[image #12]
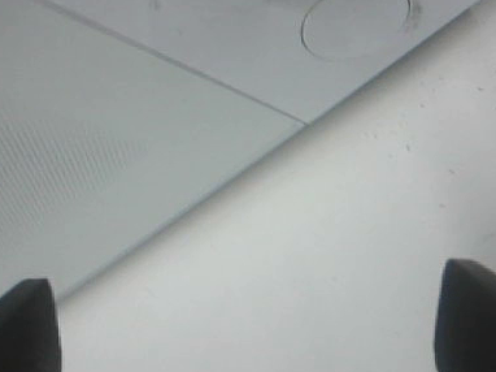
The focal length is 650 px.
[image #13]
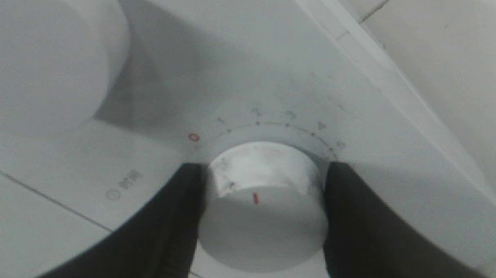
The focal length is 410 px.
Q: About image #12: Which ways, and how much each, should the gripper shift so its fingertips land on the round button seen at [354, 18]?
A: 4.2 centimetres to the right, 3.6 centimetres up, 10.6 centimetres forward.
